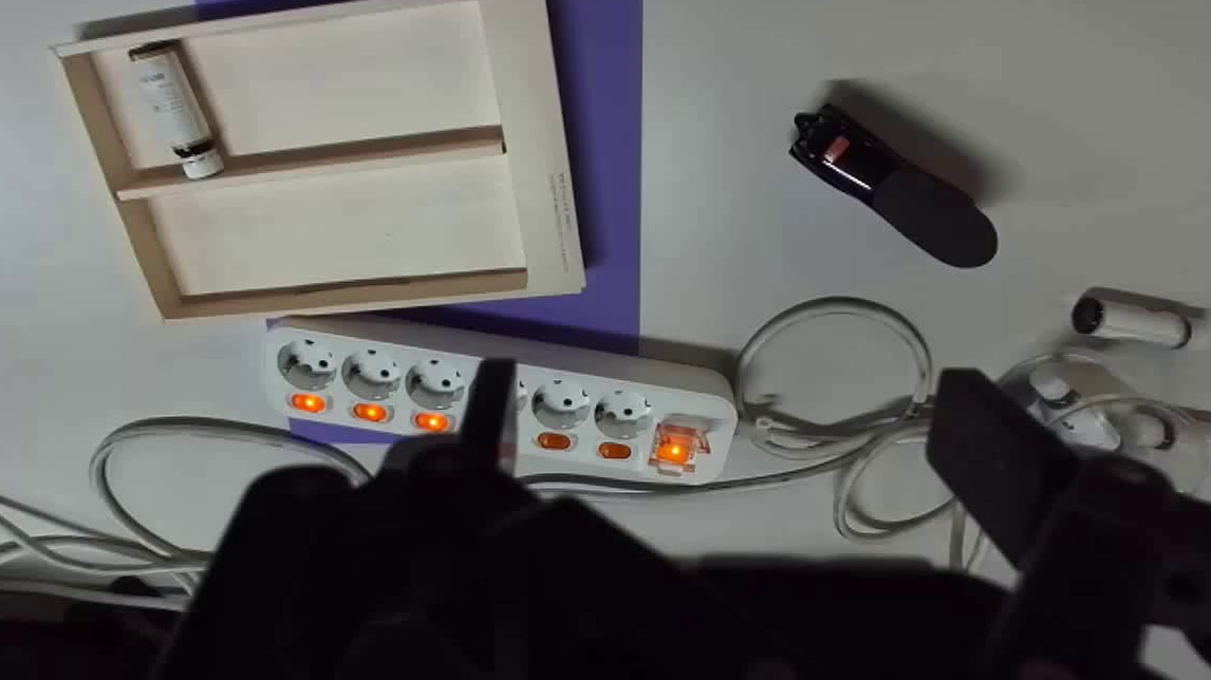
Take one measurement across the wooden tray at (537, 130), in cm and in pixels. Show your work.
Real size ≈ 27.8 cm
Opposite edges: (109, 193), (565, 133)
Apparent size = sqrt((565 - 109)^2 + (193 - 133)^2) = 460 px
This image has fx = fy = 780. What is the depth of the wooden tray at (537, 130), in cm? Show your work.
Distance = focal length * real size / apparent size = 780 * 27.8 / 460 = 47.1 cm
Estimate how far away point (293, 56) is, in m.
0.45
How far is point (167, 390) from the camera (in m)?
0.56
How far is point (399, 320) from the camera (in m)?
0.53
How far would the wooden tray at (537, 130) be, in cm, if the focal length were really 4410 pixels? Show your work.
Distance = focal length * real size / apparent size = 4410 * 27.8 / 460 = 266.5 cm
